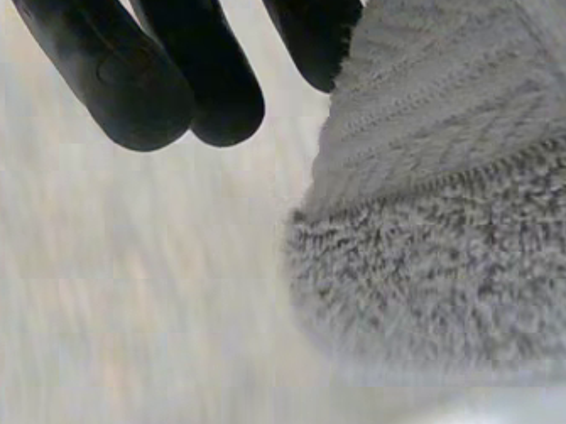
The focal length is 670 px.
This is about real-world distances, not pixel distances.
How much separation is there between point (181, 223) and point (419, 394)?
0.911 feet

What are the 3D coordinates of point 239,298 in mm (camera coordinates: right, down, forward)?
(-38, 76, 607)

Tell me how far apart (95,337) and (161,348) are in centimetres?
5.6

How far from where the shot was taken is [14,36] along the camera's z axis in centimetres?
56.2

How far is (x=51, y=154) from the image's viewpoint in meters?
0.573

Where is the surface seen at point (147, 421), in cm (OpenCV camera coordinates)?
(-11.6, 18.0, 60.1)

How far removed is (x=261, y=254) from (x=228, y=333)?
7.5cm

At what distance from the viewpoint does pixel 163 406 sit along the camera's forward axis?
60.3 cm

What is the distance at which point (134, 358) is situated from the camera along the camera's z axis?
0.596 metres

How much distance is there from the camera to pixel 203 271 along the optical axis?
0.600m

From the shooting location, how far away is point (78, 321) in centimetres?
58.7

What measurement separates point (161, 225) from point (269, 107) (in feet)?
0.466

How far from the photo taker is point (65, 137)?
0.574 meters

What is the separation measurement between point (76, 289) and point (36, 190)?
0.091m

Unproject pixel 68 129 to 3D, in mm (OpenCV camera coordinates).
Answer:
(-182, -71, 574)

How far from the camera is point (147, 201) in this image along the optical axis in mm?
589

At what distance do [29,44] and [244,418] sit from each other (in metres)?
0.375

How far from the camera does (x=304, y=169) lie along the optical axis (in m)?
0.610
